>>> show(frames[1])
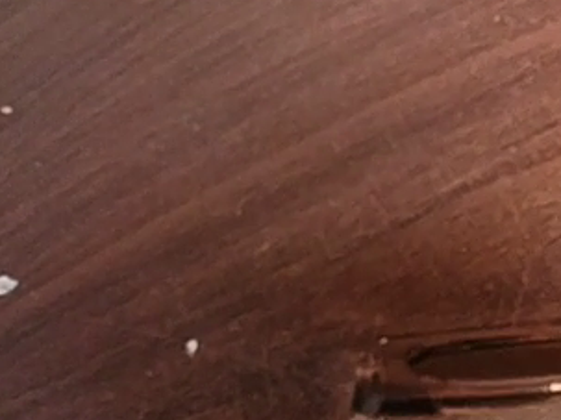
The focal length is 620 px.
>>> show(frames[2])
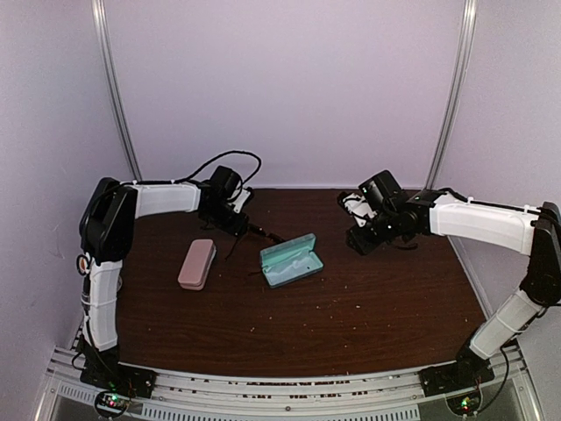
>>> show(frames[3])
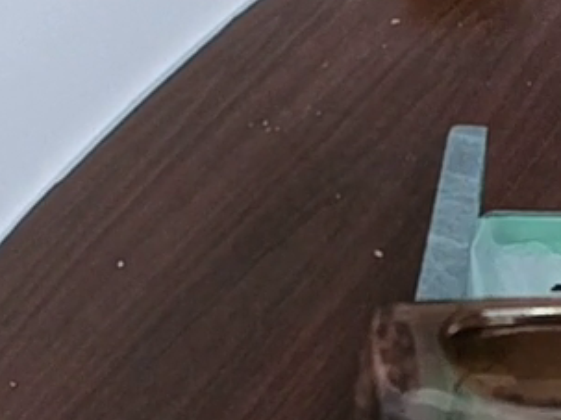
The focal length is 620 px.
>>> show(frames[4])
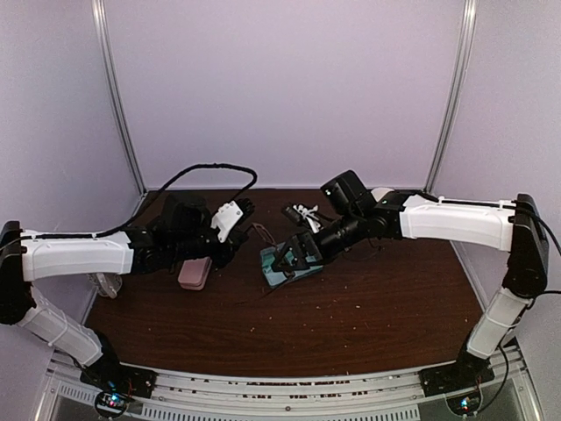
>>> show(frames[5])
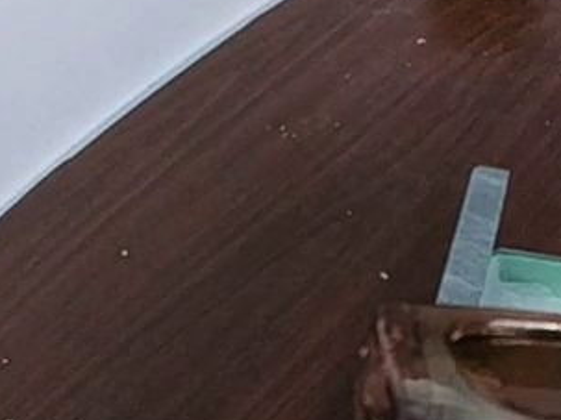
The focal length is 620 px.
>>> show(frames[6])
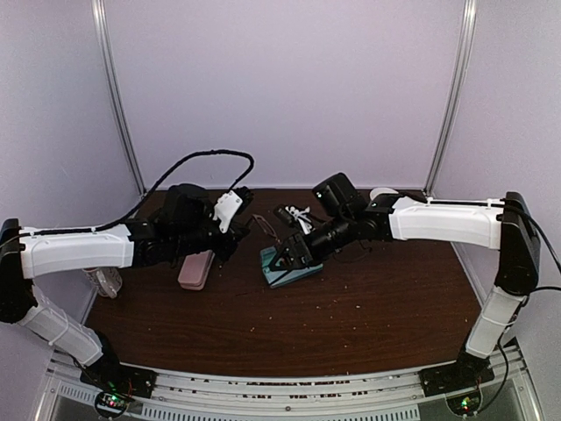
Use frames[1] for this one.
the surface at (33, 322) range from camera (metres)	0.149
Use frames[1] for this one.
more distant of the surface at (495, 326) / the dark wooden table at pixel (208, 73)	dark wooden table at pixel (208, 73)
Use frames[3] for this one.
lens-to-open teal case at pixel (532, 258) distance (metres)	0.300
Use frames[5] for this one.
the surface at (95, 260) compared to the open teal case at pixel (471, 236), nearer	open teal case at pixel (471, 236)
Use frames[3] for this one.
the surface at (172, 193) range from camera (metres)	0.441
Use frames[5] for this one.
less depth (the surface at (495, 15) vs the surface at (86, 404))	surface at (86, 404)
